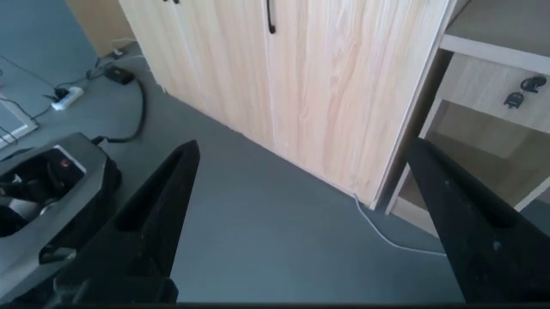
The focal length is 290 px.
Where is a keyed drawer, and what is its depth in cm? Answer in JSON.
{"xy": [479, 84], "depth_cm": 56.6}
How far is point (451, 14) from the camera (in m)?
0.521
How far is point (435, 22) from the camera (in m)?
0.533
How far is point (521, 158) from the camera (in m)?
0.799
